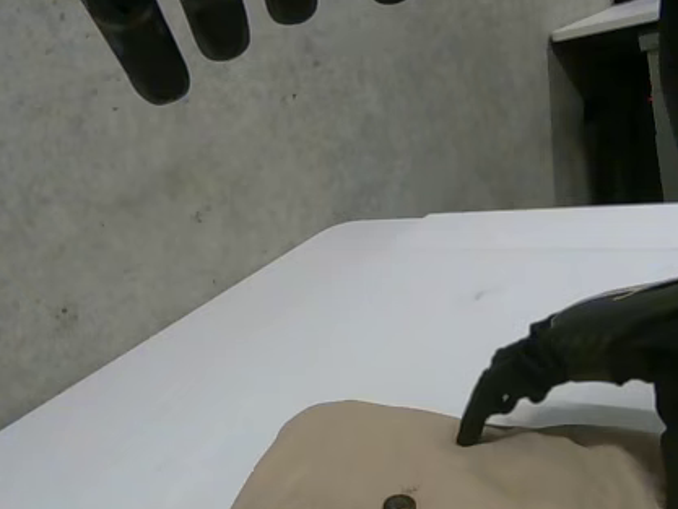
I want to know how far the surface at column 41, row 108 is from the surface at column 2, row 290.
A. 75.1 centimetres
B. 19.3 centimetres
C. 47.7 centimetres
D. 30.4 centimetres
B
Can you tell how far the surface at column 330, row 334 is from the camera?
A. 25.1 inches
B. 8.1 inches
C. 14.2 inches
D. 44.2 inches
A
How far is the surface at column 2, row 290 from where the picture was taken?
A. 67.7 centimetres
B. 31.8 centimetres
A
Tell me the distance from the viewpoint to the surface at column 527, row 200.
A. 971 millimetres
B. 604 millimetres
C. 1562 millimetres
C
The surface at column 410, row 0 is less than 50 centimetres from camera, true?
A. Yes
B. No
B
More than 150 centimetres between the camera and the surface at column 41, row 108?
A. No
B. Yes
A
